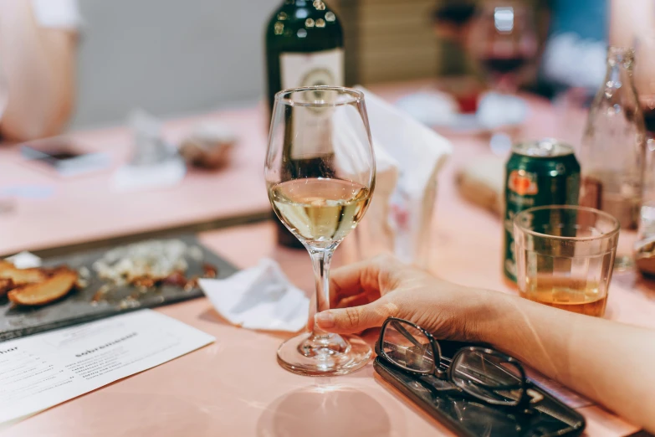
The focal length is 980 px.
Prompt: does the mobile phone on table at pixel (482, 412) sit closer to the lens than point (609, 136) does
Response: yes

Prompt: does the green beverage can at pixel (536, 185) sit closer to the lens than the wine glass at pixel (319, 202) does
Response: no

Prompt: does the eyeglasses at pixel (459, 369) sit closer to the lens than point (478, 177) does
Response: yes

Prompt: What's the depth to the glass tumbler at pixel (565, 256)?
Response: 73.5cm

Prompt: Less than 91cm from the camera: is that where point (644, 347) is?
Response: yes

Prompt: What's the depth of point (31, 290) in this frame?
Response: 81.4cm

